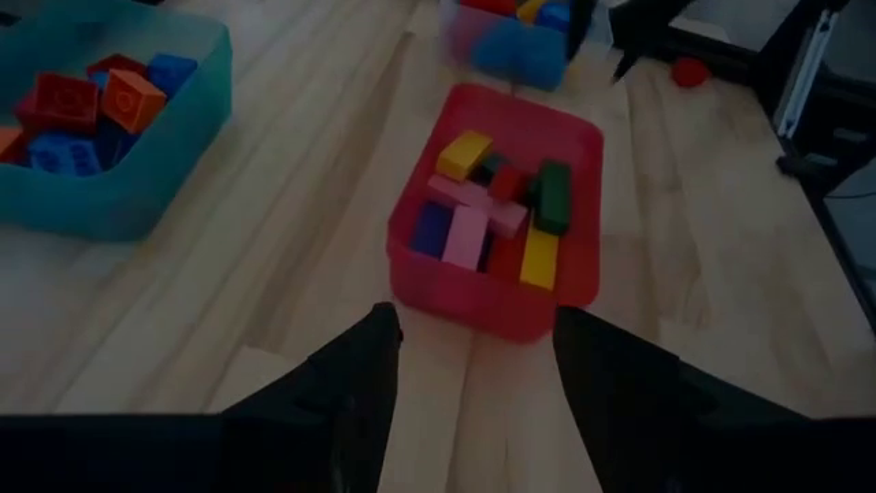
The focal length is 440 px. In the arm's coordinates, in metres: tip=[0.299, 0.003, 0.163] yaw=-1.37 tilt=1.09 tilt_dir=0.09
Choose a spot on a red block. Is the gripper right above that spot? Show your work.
Red block: at (65, 103)
Spot straight below the gripper: below the image
Gap right in the image ≈ -0.244 m
Gap up in the image ≈ 0.209 m
Image right, in the arm's axes = (cos(yaw), sin(yaw)) = (cos(-1.37), sin(-1.37)) = (0.199, -0.980)
Image up, in the arm's axes = (-sin(yaw), cos(yaw)) = (0.980, 0.199)
Move = gap right × image right + gap up × image up = -0.244 × (0.199, -0.980) + 0.209 × (0.980, 0.199) = (0.156, 0.281) m
Goal = tip + move = (0.299, 0.003) + (0.156, 0.281) = (0.455, 0.284) m
Length of the move = √(0.156² + 0.281²) = 0.321 m
Lined up (within 0.02 m)? 0.321 ≥ 0.02, so no
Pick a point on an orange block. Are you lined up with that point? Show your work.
Orange block: at (132, 103)
Spot straight below the gripper: below the image
Gap right in the image ≈ -0.206 m
Gap up in the image ≈ 0.220 m
Image right, in the arm's axes = (cos(yaw), sin(yaw)) = (cos(-1.37), sin(-1.37)) = (0.199, -0.980)
Image up, in the arm's axes = (-sin(yaw), cos(yaw)) = (0.980, 0.199)
Move = gap right × image right + gap up × image up = -0.206 × (0.199, -0.980) + 0.220 × (0.980, 0.199) = (0.175, 0.246) m
Goal = tip + move = (0.299, 0.003) + (0.175, 0.246) = (0.474, 0.249) m
Length of the move = √(0.175² + 0.246²) = 0.302 m
Lined up (within 0.02 m)? 0.302 ≥ 0.02, so no
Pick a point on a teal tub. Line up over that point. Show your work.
Teal tub: at (107, 206)
Spot straight below the gripper: below the image
Gap right in the image ≈ -0.182 m
Gap up in the image ≈ 0.128 m
Image right, in the arm's axes = (cos(yaw), sin(yaw)) = (cos(-1.37), sin(-1.37)) = (0.199, -0.980)
Image up, in the arm's axes = (-sin(yaw), cos(yaw)) = (0.980, 0.199)
Move = gap right × image right + gap up × image up = -0.182 × (0.199, -0.980) + 0.128 × (0.980, 0.199) = (0.089, 0.204) m
Goal = tip + move = (0.299, 0.003) + (0.089, 0.204) = (0.388, 0.207) m
Length of the move = √(0.089² + 0.204²) = 0.223 m
Lined up already (within 0.02 m)? 0.223 ≥ 0.02, so no
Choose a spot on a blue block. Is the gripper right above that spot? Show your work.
Blue block: at (171, 69)
Spot straight below the gripper: below the image
Gap right in the image ≈ -0.202 m
Gap up in the image ≈ 0.275 m
Image right, in the arm's axes = (cos(yaw), sin(yaw)) = (cos(-1.37), sin(-1.37)) = (0.199, -0.980)
Image up, in the arm's axes = (-sin(yaw), cos(yaw)) = (0.980, 0.199)
Move = gap right × image right + gap up × image up = -0.202 × (0.199, -0.980) + 0.275 × (0.980, 0.199) = (0.229, 0.253) m
Goal = tip + move = (0.299, 0.003) + (0.229, 0.253) = (0.528, 0.256) m
Length of the move = √(0.229² + 0.253²) = 0.341 m
Lined up (within 0.02 m)? 0.341 ≥ 0.02, so no
